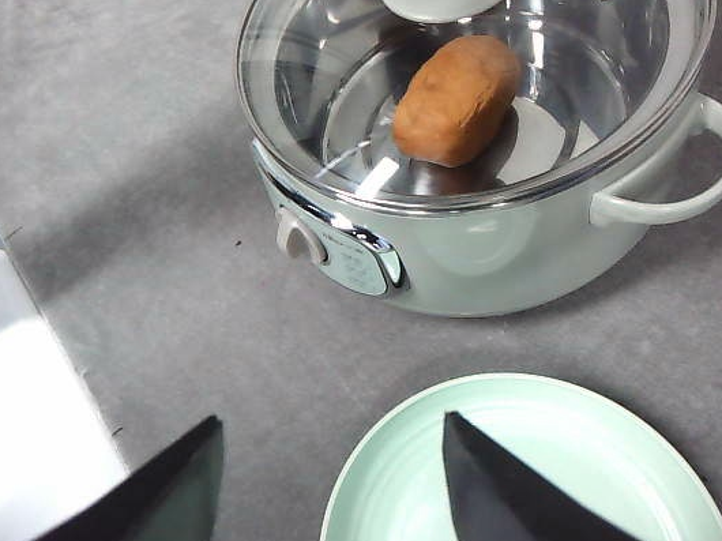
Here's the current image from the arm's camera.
The potato: how wide, in mm? Number only.

60

How far does the potato lie from the point of view of this shot, in mm? Number only.

347

